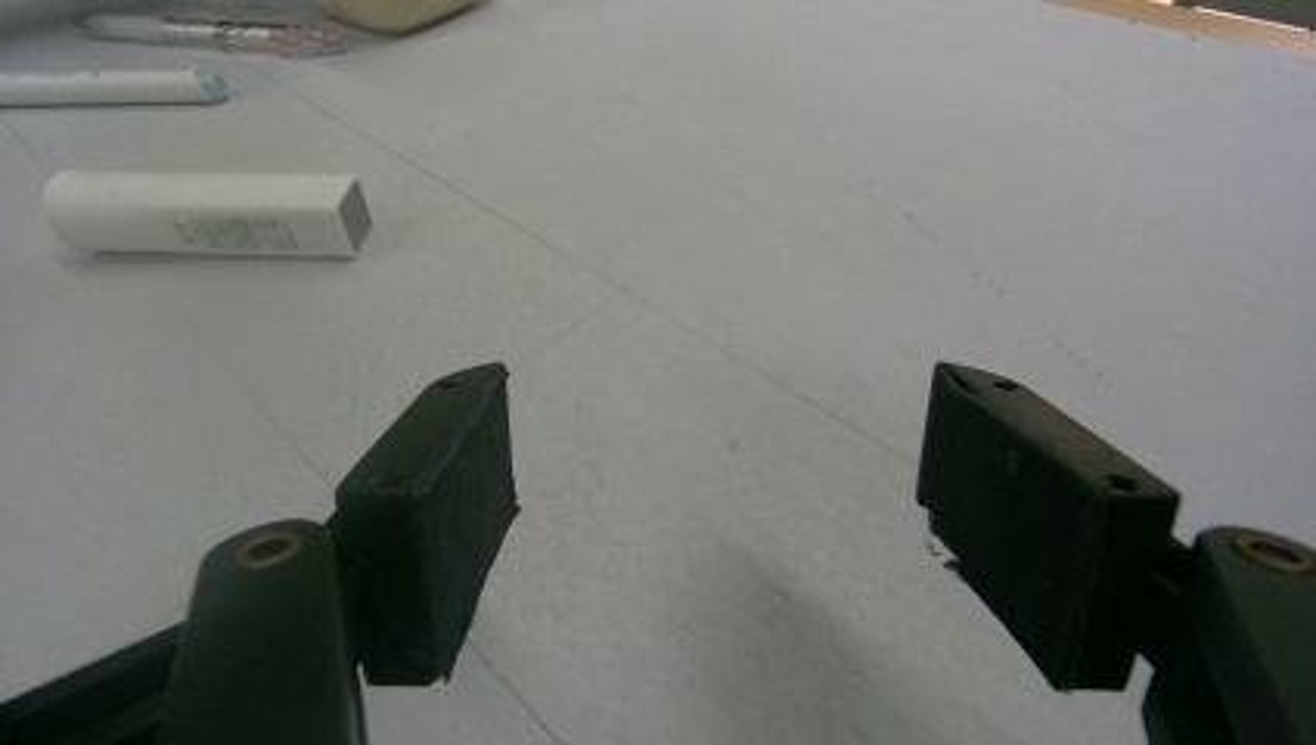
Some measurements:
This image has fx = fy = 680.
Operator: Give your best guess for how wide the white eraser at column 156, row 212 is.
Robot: 2.3 centimeters
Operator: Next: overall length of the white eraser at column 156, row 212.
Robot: 9.1 centimeters
